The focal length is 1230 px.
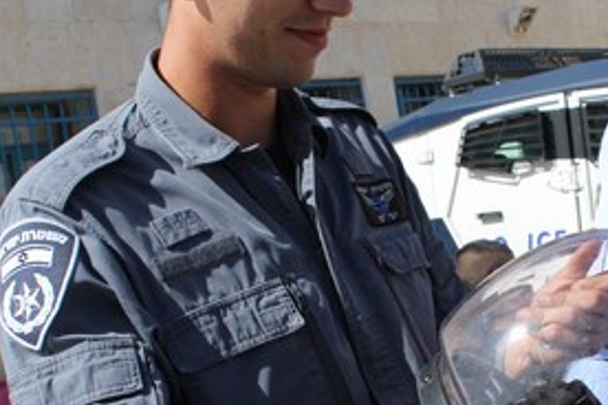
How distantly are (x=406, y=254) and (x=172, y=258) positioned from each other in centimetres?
38

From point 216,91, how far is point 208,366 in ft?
1.29

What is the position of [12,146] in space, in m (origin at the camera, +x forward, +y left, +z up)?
(10.27, 2.34, 0.44)

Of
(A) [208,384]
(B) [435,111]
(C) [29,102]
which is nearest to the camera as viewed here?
(A) [208,384]

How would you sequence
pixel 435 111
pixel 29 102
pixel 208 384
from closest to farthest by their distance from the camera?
pixel 208 384 < pixel 435 111 < pixel 29 102

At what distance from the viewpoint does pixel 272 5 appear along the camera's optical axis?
152cm

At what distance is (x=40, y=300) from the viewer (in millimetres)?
1364

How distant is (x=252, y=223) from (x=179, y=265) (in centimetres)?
12

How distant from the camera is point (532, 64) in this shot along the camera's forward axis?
878 cm

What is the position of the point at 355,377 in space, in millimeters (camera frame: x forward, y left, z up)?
(1505, -64, -216)

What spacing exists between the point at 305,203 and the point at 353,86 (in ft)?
36.0

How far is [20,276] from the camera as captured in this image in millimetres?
1387

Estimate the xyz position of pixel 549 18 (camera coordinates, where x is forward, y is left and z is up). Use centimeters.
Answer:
(1452, -291, 218)

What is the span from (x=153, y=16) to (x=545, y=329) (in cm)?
1000

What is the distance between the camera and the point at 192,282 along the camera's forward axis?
4.78 feet

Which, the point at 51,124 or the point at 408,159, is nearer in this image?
the point at 408,159

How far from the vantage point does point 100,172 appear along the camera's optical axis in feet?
4.94

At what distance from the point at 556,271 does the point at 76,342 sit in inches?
22.7

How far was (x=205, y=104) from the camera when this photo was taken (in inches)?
64.3

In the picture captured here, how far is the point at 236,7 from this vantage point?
60.4 inches

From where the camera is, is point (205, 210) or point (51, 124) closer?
point (205, 210)

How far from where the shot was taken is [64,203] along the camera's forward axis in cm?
144

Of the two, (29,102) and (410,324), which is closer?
(410,324)
